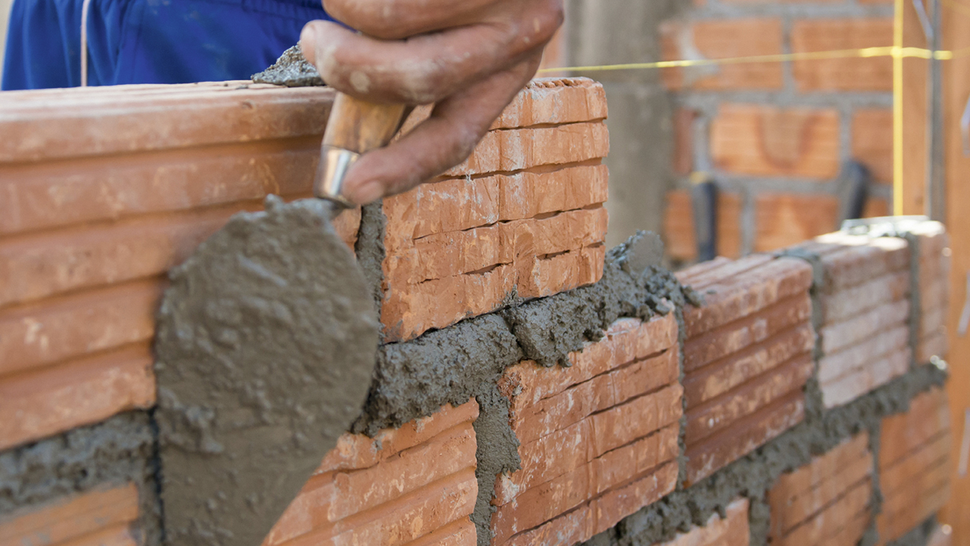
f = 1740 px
Question: What's the z-distance of the white drawstring cord from the camera? Answer in a sentence.
Answer: It's about 1.43 metres away.

Question: Point column 150, row 348 is it farther from camera than the blue work trousers? True or false?
Answer: false

Question: Work out how far point column 535, row 232 is from the camera's viewpoint. Tell me briefly.
Answer: Roughly 1.19 metres from the viewpoint.

Question: what is distance of point column 837, row 140 to the camera
Answer in a sentence.
Answer: Its depth is about 2.60 metres.

Question: Estimate the distance that separates the white drawstring cord at column 86, row 14 and the blue work trousers at column 150, row 18. Answer in a sentence.
Answer: It's about 0.08 metres.

Question: How distant is point column 150, row 348 from point column 535, row 232? Answer in a sentence.
Answer: That's roughly 0.33 metres.

